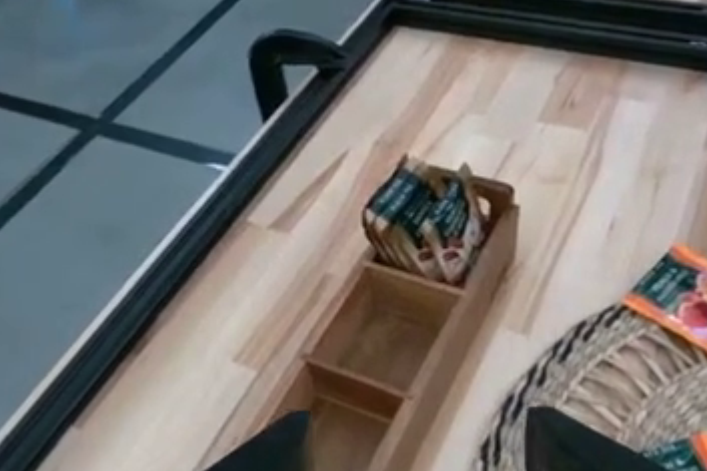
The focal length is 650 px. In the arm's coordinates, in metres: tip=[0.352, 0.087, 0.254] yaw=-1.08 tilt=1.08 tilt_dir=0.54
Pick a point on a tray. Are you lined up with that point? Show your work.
Tray: pixel (391, 363)
Going straight down, the gripper lands: below the picture
Error right in the picture ≈ -0.016 m
Error up in the picture ≈ 0.199 m
Picture right, in the arm's axes = (cos(yaw), sin(yaw)) = (cos(-1.08), sin(-1.08)) = (0.471, -0.882)
Picture up, in the arm's axes = (-sin(yaw), cos(yaw)) = (0.882, 0.471)
Move = error right * picture right + error up * picture up = -0.016 * (0.471, -0.882) + 0.199 * (0.882, 0.471) = (0.168, 0.108) m
Goal = tip + move = (0.352, 0.087) + (0.168, 0.108) = (0.520, 0.195) m
Length of the move = sqrt(0.168^2 + 0.108^2) = 0.200 m
Lined up (within 0.02 m)? 0.200 >= 0.02, so no
